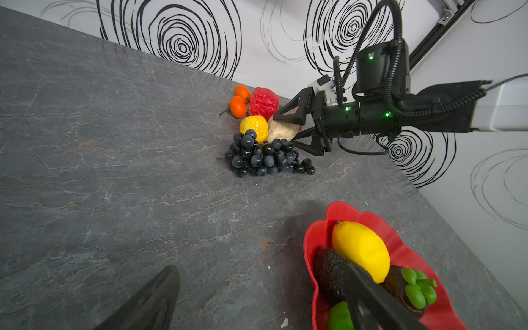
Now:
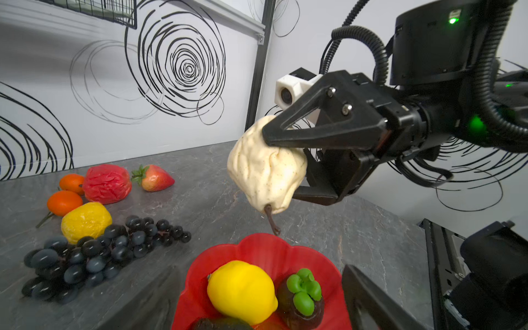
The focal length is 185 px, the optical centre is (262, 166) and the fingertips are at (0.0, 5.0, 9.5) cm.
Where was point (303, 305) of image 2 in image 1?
[416, 298]
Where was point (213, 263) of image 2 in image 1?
[342, 215]
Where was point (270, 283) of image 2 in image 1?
[389, 260]
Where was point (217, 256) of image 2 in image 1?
[345, 211]
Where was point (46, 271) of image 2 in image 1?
[243, 150]
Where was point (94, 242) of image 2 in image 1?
[271, 147]
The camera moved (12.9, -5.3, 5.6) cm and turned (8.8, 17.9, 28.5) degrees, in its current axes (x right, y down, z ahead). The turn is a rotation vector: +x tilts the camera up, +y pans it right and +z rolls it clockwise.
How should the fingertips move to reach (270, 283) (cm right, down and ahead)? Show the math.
In image 1: (389, 260)
Lens distortion: small
Corrected for the turn = (389, 260) rotated by (-8.8, -17.9, -28.5) degrees = (354, 224)
Shift in x = 354 - 270 = 84 px
Pixels from centre = 354 - 262 = 92 px
Depth = (focal length × move right - pixels from centre × move ahead) / shift = (185 × 12.9 - 92 × 5.6) / 84 = (2386.5 - 515.2) / 84 = 1871.3 / 84 = 22.3 cm
Right of the camera ≈ 1.0 cm
Down from the camera ≈ 13.2 cm
Offset = (right, down, depth) - fingertips = (1.0, 13.2, 22.3) - (0.0, 5.0, 9.5) = (1.0, 8.2, 12.8) cm
Is that point where the fingertips would close? no
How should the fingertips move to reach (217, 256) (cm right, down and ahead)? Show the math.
In image 1: (345, 211)
Lens distortion: small
Corrected for the turn = (345, 211) rotated by (-8.8, -17.9, -28.5) degrees = (303, 206)
Shift in x = 303 - 217 = 86 px
Pixels from centre = 303 - 262 = 41 px
Depth = (focal length × move right - pixels from centre × move ahead) / shift = (185 × 12.9 - 41 × 5.6) / 86 = (2386.5 - 229.6) / 86 = 2156.9 / 86 = 25.1 cm
Right of the camera ≈ -6.2 cm
Down from the camera ≈ 11.4 cm
Offset = (right, down, depth) - fingertips = (-6.2, 11.4, 25.1) - (0.0, 5.0, 9.5) = (-6.2, 6.4, 15.6) cm
Is that point where the fingertips would close? no
